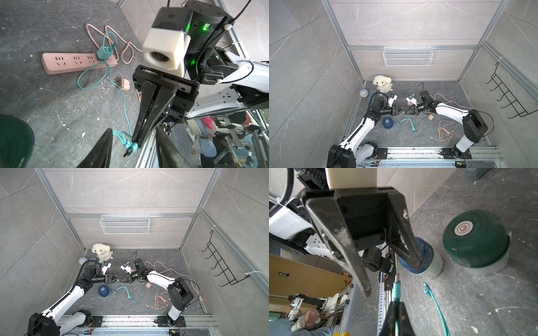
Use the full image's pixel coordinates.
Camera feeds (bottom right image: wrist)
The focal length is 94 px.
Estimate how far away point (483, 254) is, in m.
0.142
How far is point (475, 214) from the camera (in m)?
0.149
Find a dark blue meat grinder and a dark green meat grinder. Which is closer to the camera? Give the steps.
Dark blue meat grinder: at (426, 258), depth ≈ 22.3 cm
Dark green meat grinder: at (475, 237), depth ≈ 13.8 cm
Depths: 13.8 < 22.3
Answer: dark green meat grinder
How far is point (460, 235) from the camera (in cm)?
15.3
